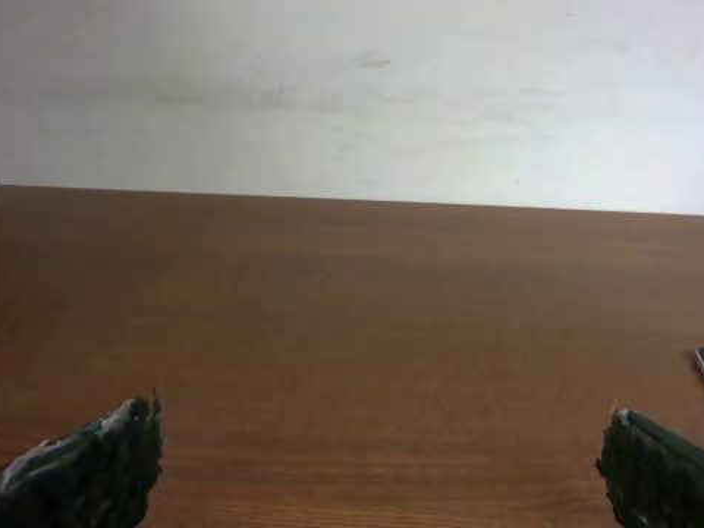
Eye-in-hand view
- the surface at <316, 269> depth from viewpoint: 48.8 centimeters
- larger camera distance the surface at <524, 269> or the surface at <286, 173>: the surface at <286, 173>
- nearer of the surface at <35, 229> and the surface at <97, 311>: the surface at <97, 311>
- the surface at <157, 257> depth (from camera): 51.2 centimeters
